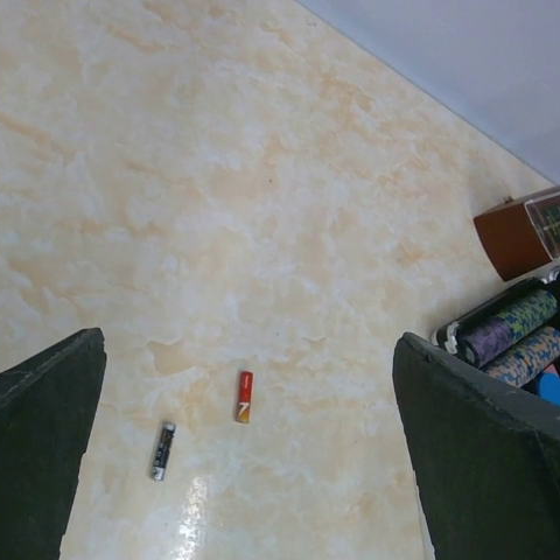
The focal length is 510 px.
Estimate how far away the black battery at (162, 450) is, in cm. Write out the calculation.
True size ~ 4.2 cm
Edge pixels: (156, 479), (169, 422)
Size in pixels = sqrt((169 - 156)**2 + (479 - 422)**2) = 58 px
Distance = focal length * true size / size in pixels = 510 * 4.2 / 58 = 36.9 cm
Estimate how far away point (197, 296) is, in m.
0.440
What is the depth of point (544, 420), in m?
0.093
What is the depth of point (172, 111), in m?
0.479
